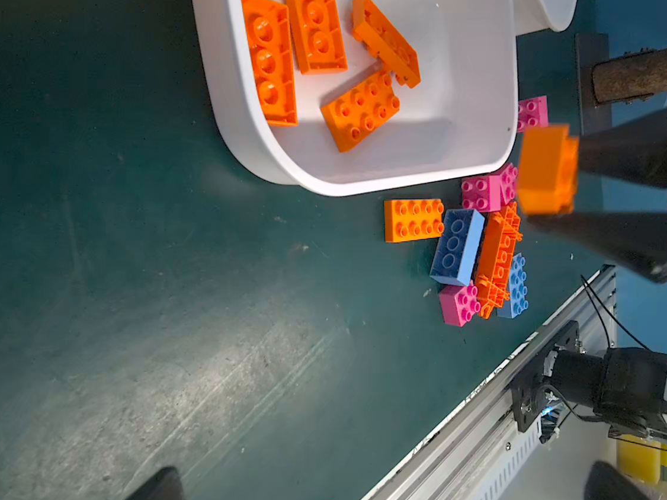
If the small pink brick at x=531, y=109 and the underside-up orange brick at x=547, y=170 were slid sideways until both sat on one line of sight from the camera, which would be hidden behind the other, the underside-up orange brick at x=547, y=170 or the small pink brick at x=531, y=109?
The small pink brick
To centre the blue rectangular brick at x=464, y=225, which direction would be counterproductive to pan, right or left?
Left
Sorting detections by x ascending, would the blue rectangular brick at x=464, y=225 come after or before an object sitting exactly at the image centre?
After
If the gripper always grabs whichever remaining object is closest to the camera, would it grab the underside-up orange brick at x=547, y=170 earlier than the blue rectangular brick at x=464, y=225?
Yes
